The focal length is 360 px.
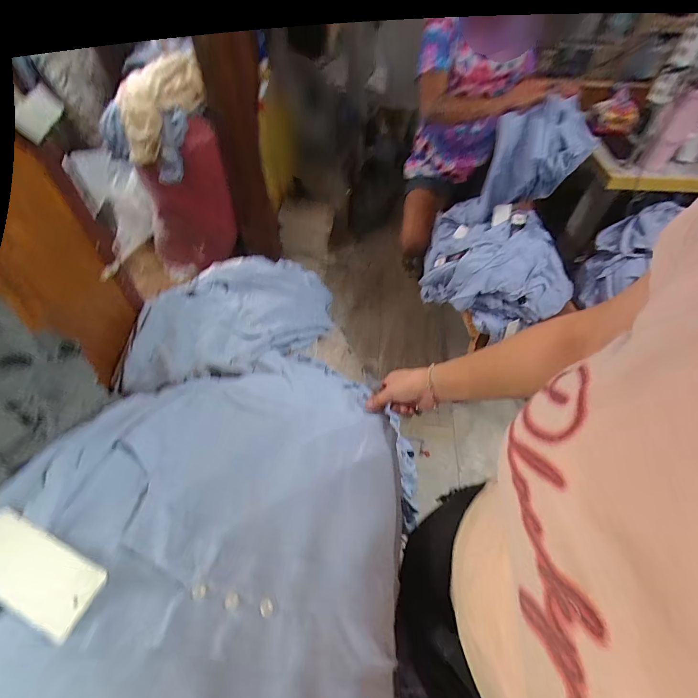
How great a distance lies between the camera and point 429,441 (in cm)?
132.1

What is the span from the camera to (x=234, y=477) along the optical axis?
1.244 ft

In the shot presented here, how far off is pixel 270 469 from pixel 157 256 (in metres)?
2.021

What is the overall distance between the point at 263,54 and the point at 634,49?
1.689 m

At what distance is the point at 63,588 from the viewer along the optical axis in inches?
10.85

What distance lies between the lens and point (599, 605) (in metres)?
0.161

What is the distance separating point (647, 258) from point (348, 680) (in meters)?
1.285

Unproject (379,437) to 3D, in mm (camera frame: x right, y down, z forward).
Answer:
(42, 120, 486)

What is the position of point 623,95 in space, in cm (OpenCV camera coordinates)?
(99.6, -92.0, 129.9)

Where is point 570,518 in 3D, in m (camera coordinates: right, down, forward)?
(0.114, 0.087, 0.184)

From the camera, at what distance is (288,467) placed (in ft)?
1.321

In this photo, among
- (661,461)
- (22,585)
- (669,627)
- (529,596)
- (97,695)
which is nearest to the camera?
(669,627)

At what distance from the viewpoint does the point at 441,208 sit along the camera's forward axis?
4.892 feet

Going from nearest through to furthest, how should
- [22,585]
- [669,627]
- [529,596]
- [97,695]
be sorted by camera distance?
[669,627], [529,596], [97,695], [22,585]

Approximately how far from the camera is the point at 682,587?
144mm

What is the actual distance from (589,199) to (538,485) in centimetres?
146.8

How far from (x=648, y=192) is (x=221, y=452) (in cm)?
147.3

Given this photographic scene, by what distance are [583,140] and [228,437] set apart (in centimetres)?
127.1

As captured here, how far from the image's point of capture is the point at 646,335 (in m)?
0.207

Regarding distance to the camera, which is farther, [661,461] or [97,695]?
[97,695]

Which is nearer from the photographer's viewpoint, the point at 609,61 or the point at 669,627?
the point at 669,627

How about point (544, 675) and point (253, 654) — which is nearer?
point (544, 675)

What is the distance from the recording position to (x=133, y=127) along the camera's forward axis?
4.608 ft
